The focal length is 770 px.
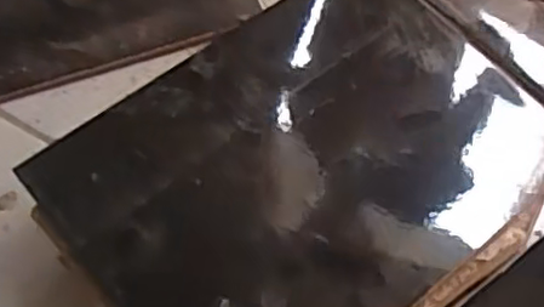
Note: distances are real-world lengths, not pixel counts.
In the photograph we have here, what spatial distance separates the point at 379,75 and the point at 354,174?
7.8 centimetres

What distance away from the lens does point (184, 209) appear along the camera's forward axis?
1.563 feet

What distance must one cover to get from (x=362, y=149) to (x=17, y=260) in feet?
0.843

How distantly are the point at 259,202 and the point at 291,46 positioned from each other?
118 millimetres

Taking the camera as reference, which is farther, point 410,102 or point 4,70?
point 4,70

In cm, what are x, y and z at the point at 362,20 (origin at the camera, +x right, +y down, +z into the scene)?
(6.5, -9.5, 54.9)

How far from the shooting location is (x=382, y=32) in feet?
1.782

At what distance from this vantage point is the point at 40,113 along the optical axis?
0.606 m

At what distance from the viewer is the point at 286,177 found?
49.0 cm

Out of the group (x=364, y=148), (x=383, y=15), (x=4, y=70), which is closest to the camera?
(x=364, y=148)

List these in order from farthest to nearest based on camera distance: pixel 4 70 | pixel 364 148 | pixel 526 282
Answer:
pixel 4 70 → pixel 364 148 → pixel 526 282

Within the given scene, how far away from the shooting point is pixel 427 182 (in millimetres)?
488

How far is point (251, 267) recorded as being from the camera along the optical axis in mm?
457

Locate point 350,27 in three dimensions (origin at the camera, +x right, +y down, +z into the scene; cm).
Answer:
(5.6, -8.9, 54.5)

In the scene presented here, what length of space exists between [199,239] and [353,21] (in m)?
0.196

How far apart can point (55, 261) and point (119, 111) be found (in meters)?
0.121

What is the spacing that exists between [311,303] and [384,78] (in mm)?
171

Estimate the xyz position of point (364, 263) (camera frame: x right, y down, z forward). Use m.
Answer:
(0.056, 0.067, 0.459)

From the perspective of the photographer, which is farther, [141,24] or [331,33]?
[141,24]

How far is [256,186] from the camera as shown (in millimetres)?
487

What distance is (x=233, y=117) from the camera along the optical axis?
50.8cm

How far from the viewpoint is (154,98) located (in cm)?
51.5

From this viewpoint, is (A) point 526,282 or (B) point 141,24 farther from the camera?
(B) point 141,24
